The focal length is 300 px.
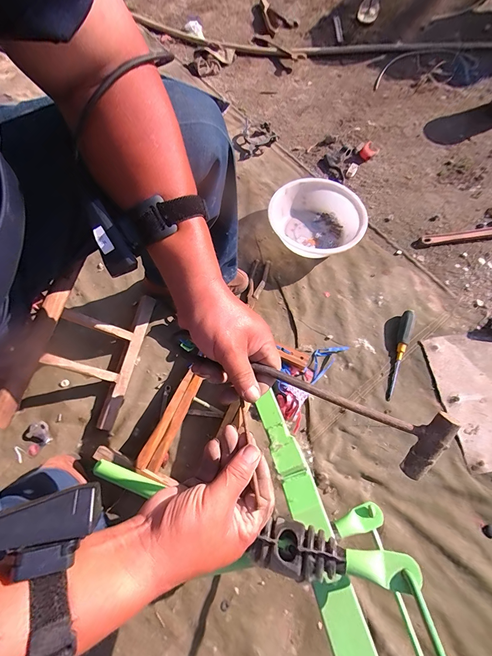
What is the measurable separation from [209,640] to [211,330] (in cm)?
59.9

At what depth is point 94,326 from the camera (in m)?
0.655

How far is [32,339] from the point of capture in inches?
16.67

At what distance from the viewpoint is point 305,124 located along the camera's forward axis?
1.123 meters

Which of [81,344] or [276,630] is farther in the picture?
[81,344]

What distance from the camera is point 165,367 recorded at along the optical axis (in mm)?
725

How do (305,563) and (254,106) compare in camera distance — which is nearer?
(305,563)

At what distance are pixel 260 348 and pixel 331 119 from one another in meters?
1.206

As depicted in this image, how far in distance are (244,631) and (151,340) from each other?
1.967 feet

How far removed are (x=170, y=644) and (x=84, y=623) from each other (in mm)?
498

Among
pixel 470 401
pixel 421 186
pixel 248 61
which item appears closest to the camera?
pixel 470 401

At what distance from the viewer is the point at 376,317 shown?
75.6cm

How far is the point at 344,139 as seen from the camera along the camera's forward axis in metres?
1.088

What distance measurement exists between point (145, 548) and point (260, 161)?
109.3 cm

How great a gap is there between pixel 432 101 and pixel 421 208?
21.61 inches

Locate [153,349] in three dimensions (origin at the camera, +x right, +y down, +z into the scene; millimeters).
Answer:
(-229, 54, 736)

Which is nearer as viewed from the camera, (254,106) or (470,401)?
(470,401)

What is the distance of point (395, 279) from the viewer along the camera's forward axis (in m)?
0.796

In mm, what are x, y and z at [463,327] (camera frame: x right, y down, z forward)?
(533, -1, 726)

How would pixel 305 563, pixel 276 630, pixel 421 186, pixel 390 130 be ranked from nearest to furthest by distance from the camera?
pixel 305 563 → pixel 276 630 → pixel 421 186 → pixel 390 130

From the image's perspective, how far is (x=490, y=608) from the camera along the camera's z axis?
52.4 centimetres

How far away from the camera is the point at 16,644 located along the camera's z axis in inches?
6.79

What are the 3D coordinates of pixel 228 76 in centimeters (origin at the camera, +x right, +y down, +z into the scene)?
(-7.2, -105.4, 124.2)
